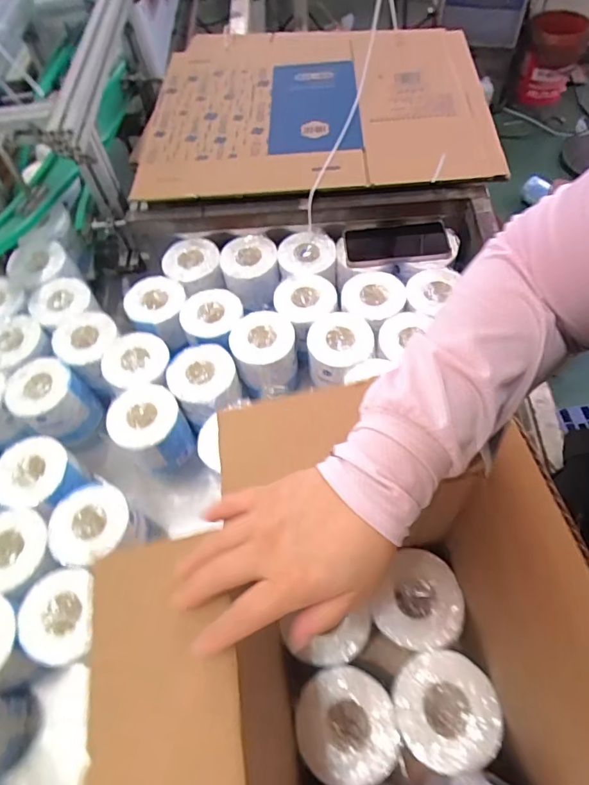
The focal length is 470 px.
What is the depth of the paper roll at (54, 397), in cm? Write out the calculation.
Edges: (14, 372), (97, 438)
Real size ≈ 16.1 cm
Size in the image = √((97 − 14)² + (438 − 372)²) = 106 px
Depth = focal length × real size / size in the image = 470 × 16.1 / 106 = 71.4 cm
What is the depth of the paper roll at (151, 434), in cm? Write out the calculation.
Edges: (129, 388), (173, 472)
Real size ≈ 13.9 cm
Size in the image = √((173 − 129)² + (472 − 388)²) = 95 px
Depth = focal length × real size / size in the image = 470 × 13.9 / 95 = 68.8 cm
